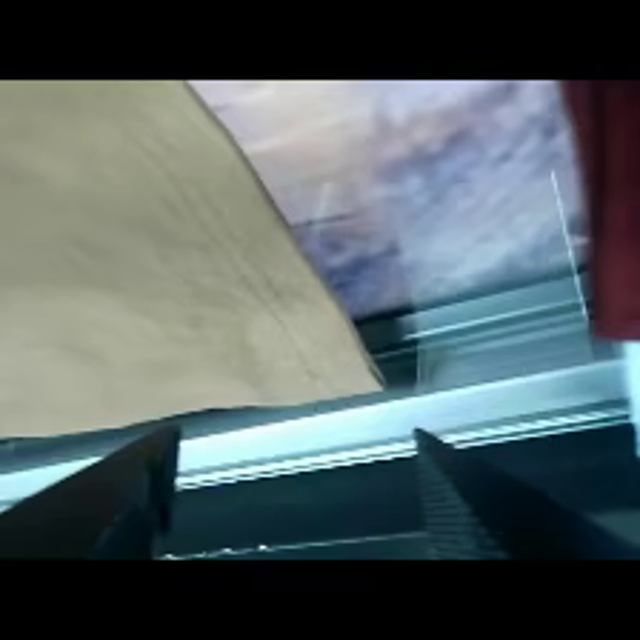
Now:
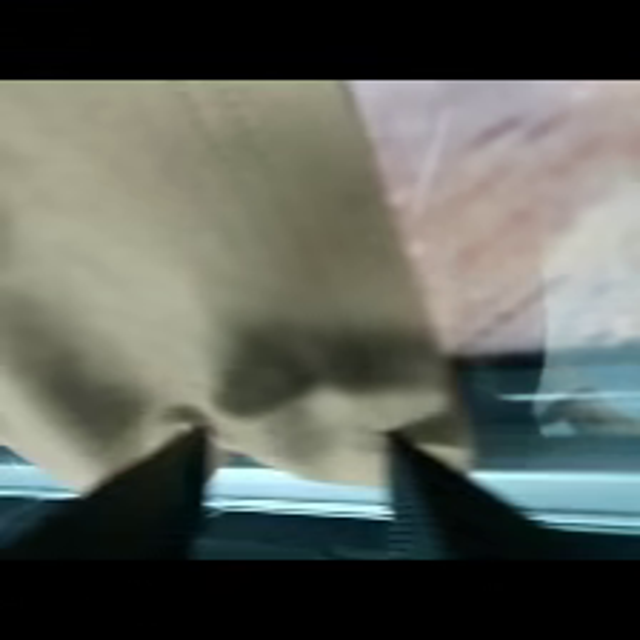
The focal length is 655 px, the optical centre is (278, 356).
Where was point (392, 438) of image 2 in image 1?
on the gripper
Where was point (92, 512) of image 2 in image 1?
on the gripper
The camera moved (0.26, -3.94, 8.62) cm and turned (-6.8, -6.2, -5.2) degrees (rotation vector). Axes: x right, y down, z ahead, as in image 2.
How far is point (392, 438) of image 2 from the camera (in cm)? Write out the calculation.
Match in image 1: it moves with the camera, so can't triangulate
Depth by eye ≈ 16.2 cm
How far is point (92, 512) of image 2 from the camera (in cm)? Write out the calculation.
Match in image 1: it moves with the camera, so can't triangulate
Depth by eye ≈ 10.9 cm
